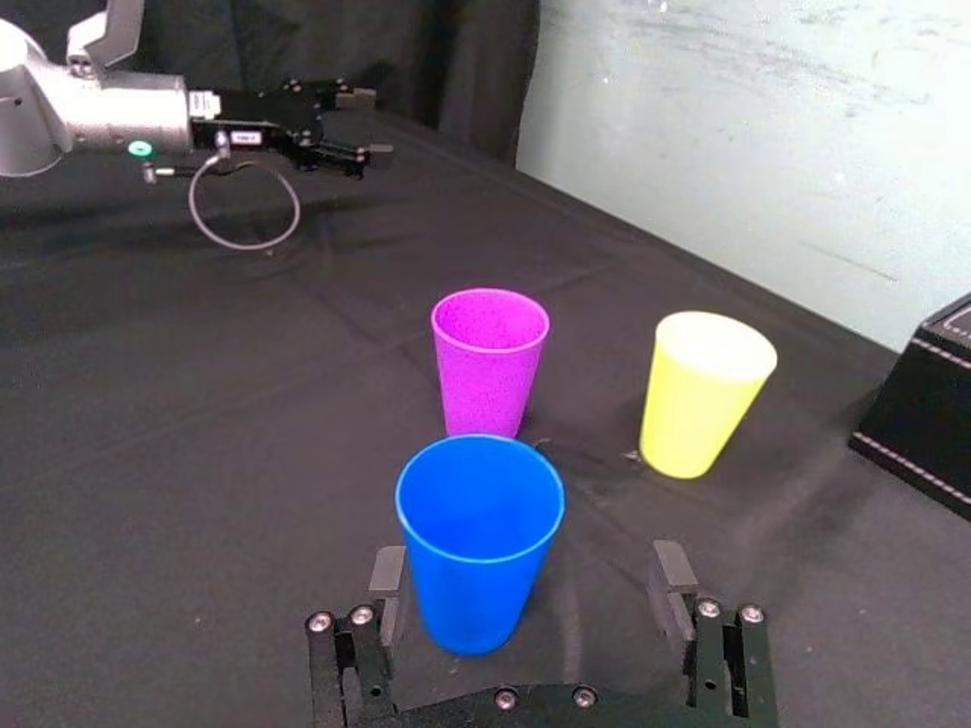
Give me the longest visible dimension of the yellow-green cup at (689, 431). Roughly is fine.
Roughly 10 cm
gripper aperture needed for the yellow-green cup at (689, 431)? Roughly is fine.
Roughly 5 cm
In this image, which is closer: the blue cup at (480, 501) or the yellow-green cup at (689, 431)?
The blue cup
